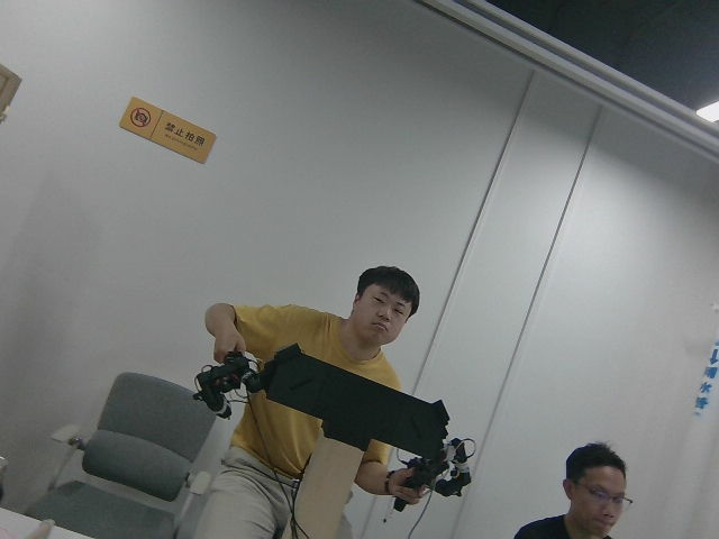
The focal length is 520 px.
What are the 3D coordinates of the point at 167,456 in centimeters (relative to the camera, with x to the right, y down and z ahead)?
(-79.6, 76.2, 216.4)

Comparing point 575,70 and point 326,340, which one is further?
point 575,70

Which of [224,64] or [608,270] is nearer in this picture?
[224,64]

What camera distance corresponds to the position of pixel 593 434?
2.720 meters

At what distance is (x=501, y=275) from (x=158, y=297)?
1.681m

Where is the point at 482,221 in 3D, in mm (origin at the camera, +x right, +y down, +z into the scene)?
(629, -262, 2687)

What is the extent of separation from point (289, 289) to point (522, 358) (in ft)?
4.085

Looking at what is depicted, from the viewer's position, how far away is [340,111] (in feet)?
8.471

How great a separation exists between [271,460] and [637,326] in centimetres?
210.3

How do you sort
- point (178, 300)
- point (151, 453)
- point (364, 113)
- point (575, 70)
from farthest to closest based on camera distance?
point (575, 70) > point (364, 113) > point (178, 300) > point (151, 453)

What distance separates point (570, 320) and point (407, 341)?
88.5 centimetres

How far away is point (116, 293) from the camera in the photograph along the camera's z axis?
7.798 ft

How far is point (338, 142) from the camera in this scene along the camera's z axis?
2575 mm

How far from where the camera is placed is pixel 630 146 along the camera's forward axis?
285.7cm

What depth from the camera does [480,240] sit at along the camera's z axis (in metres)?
2.681

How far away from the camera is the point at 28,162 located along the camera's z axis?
2328 millimetres

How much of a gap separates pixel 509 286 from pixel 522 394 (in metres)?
0.556

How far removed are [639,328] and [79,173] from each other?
2908 millimetres

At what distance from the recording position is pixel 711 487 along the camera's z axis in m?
2.254

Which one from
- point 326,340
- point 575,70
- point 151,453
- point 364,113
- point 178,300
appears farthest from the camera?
point 575,70

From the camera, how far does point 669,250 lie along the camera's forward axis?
286.2 centimetres

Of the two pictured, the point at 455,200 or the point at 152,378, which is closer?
the point at 152,378

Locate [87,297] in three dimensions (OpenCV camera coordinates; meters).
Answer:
(-1.231, 0.110, 2.356)
